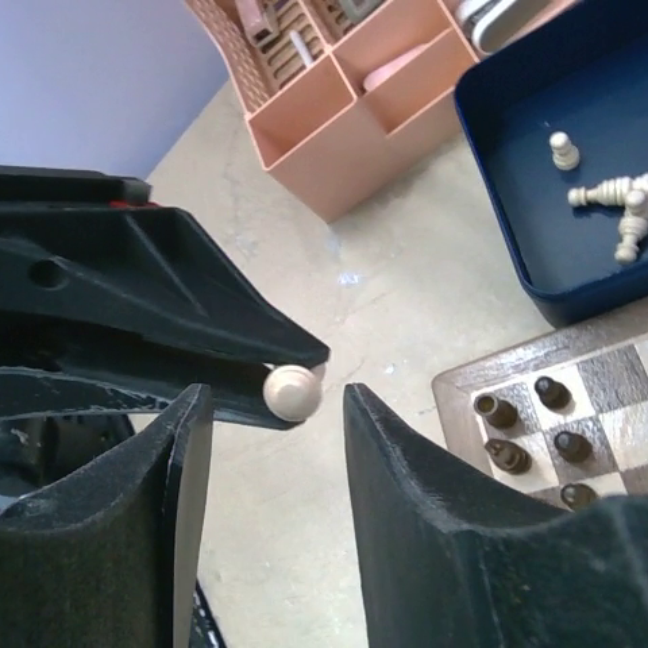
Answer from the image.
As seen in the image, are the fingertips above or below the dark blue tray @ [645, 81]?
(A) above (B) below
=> (B)
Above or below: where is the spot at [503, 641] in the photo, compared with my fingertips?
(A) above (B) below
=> (B)
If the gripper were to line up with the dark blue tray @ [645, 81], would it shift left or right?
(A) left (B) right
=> (B)
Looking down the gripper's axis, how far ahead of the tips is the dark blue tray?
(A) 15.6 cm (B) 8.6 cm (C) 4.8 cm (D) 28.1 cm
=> (D)
